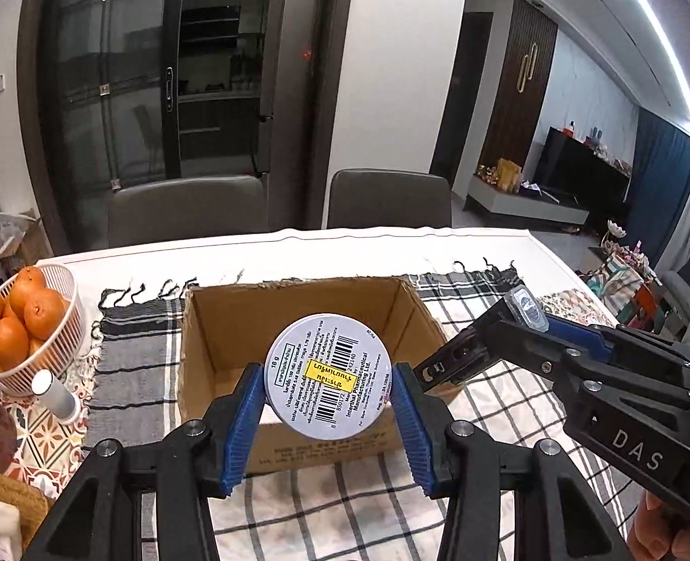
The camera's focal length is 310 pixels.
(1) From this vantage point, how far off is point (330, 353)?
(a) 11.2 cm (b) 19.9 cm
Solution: a
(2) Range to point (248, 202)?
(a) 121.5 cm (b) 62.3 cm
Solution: b
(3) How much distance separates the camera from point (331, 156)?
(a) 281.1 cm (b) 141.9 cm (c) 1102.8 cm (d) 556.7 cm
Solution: b
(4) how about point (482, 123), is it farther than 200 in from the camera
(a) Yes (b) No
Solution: b
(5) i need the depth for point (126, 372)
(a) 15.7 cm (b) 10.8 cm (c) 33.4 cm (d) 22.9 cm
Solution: c
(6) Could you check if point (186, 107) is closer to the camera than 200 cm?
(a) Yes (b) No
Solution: b
